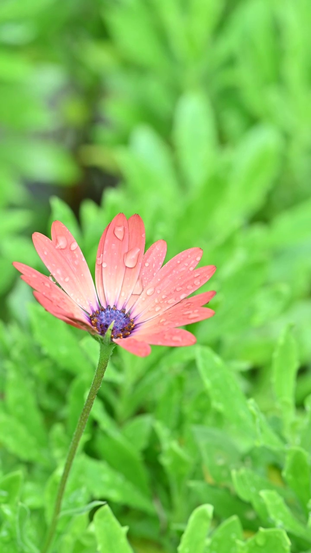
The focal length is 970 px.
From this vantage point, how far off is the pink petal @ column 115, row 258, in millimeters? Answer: 273 millimeters
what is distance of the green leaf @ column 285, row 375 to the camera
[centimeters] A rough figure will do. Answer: 34 centimeters
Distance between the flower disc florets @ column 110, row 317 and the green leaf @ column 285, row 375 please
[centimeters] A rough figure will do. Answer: 10 centimeters
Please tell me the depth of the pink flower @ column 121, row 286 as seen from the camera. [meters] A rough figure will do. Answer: 0.27 meters
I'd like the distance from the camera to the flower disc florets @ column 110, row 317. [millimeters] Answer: 266 millimeters
